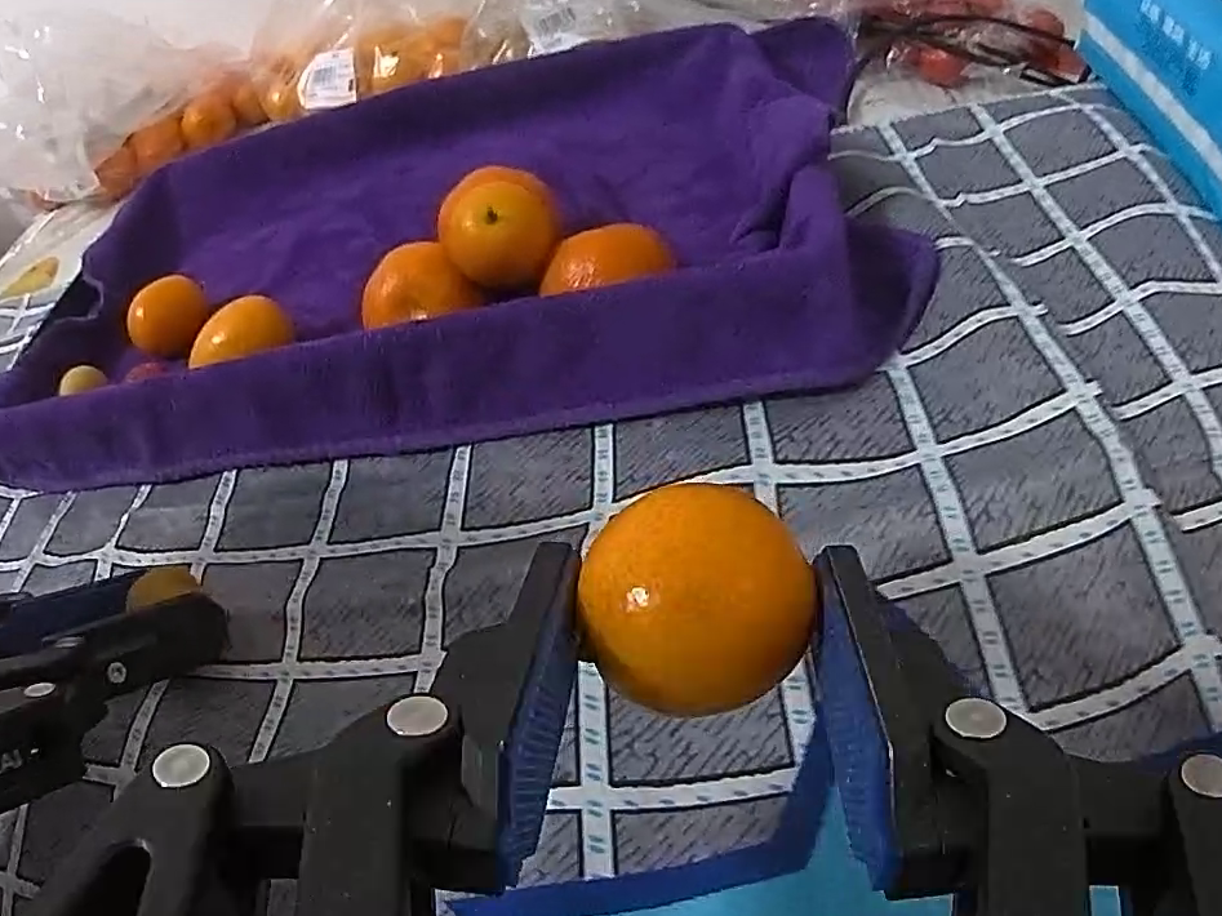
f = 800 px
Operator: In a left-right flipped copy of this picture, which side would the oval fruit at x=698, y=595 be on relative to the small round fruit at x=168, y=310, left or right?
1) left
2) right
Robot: 1)
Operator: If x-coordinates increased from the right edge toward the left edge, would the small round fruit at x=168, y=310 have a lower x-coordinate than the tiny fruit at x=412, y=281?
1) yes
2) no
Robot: 2)
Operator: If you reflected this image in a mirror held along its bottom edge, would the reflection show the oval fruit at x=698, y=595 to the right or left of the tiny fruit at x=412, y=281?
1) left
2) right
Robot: 2)
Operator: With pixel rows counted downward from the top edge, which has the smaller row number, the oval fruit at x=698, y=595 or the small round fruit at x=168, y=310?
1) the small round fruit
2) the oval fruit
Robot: 1)
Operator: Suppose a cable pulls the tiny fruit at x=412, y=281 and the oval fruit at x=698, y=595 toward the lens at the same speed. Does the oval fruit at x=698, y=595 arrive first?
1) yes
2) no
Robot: 1)
